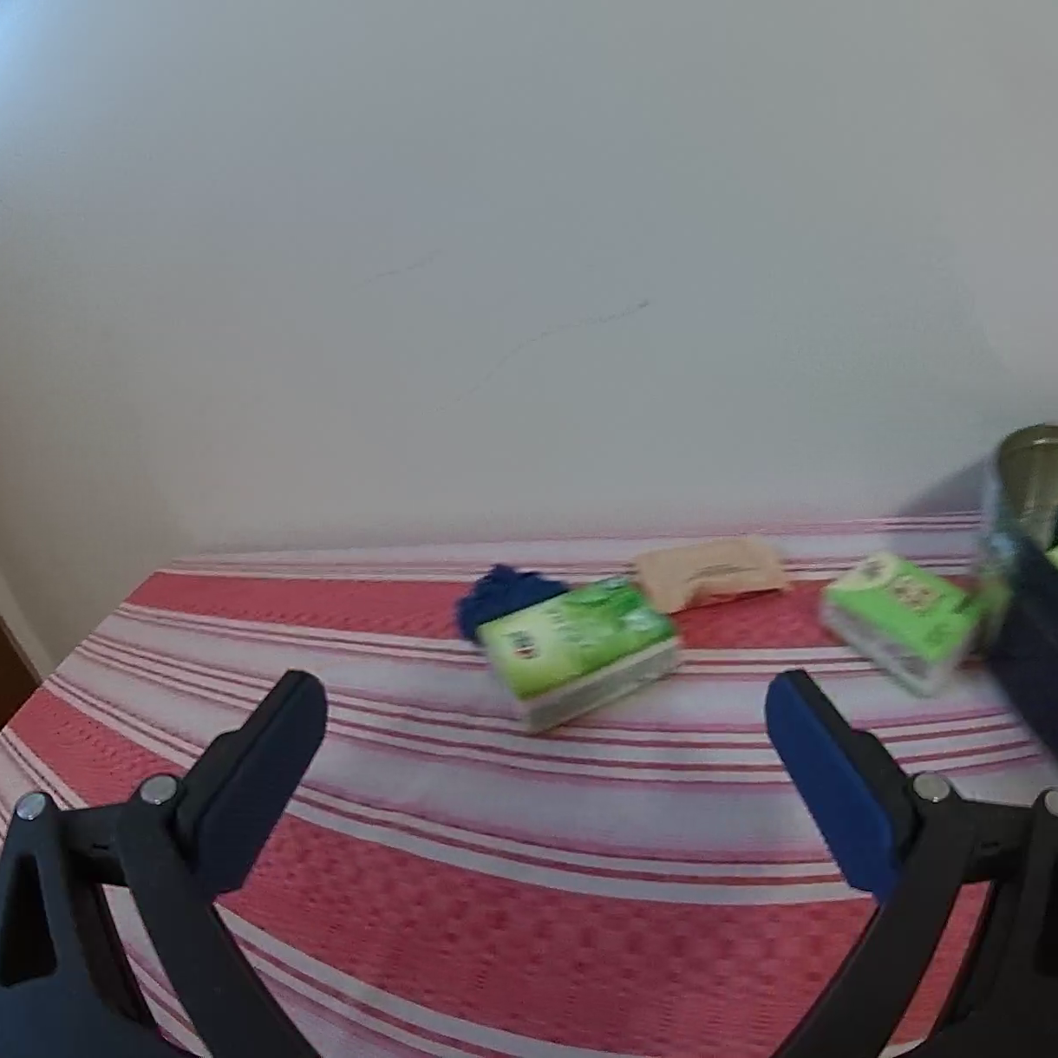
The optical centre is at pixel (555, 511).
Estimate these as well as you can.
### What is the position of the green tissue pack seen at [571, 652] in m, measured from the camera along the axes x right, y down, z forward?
(0.009, 0.058, 0.236)

